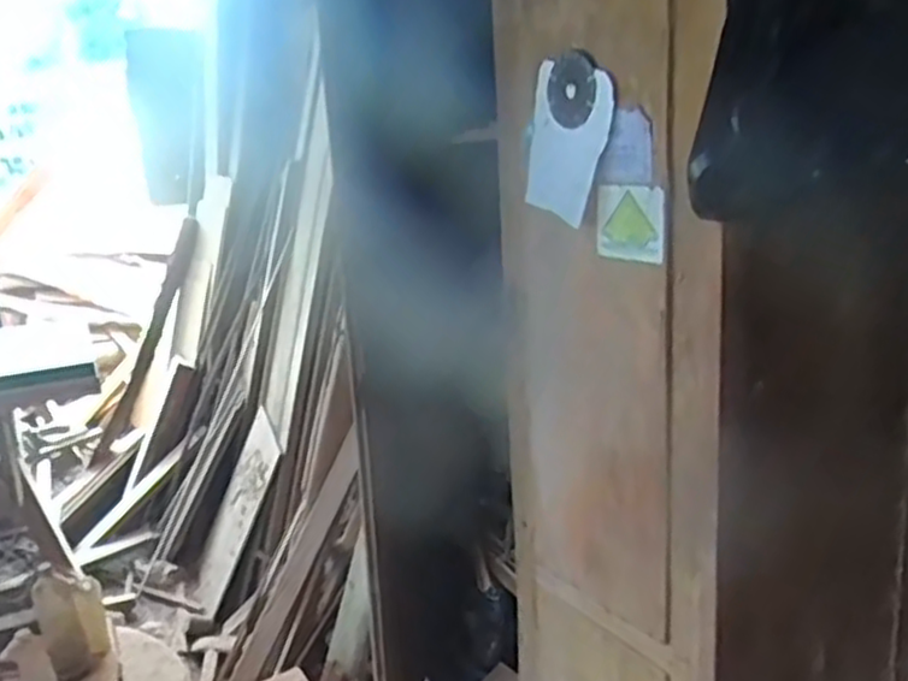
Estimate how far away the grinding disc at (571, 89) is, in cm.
115.9
